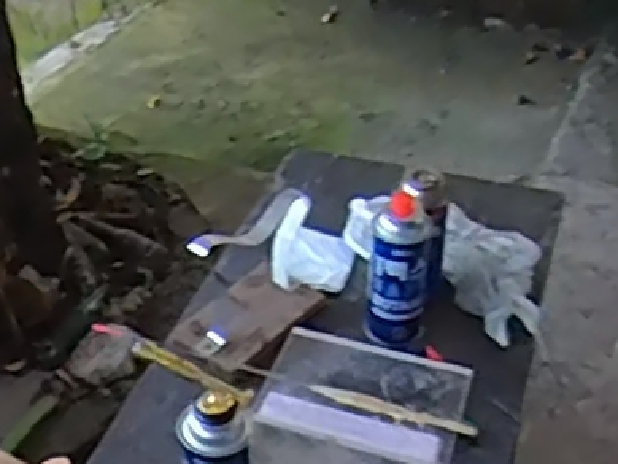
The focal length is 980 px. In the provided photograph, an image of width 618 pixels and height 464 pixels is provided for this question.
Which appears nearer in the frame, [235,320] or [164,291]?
[235,320]

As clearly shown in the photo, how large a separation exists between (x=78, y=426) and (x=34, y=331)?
206 millimetres

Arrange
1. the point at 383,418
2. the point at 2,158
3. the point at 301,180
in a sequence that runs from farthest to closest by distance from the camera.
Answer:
the point at 2,158 > the point at 301,180 > the point at 383,418

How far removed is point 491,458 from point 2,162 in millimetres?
1063

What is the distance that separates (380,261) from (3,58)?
0.882 m

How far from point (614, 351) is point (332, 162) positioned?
85.7 cm

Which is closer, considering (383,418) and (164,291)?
(383,418)

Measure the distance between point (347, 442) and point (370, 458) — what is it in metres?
0.022

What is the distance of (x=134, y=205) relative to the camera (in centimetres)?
210.0

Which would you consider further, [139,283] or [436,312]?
[139,283]

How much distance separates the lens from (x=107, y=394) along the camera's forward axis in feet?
5.685

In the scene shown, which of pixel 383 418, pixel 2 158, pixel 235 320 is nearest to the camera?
pixel 383 418

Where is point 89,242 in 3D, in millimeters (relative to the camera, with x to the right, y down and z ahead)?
(-451, 22, 1980)

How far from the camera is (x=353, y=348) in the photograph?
2.803 feet

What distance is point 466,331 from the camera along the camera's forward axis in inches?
47.53

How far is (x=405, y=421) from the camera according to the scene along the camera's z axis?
0.804m

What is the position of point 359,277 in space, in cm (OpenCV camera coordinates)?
(6.2, 5.6, 123.7)

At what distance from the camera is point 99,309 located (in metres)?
1.831

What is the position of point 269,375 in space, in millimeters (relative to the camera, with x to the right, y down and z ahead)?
(-34, 120, 825)

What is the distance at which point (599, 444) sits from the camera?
5.888 ft

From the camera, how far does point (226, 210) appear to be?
215.7cm

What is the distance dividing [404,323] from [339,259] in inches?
6.44

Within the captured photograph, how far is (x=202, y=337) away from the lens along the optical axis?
3.710 ft
